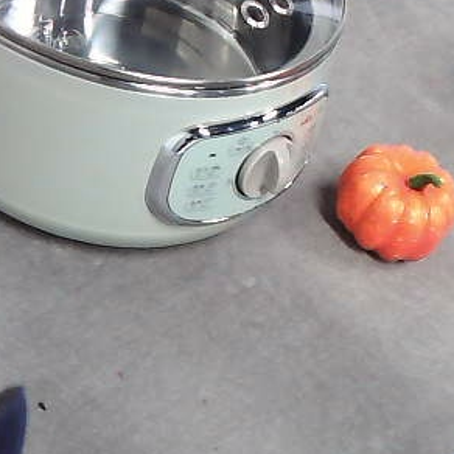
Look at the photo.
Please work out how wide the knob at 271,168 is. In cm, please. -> About 3.9 cm across.
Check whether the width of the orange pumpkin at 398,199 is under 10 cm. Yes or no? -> Yes.
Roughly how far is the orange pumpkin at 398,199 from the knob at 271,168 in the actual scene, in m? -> Around 0.112 m, point to point.
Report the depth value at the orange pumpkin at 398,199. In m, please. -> Estimated at 0.461 m.
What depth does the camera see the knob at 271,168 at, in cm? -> The camera is 38.8 cm from the knob at 271,168.
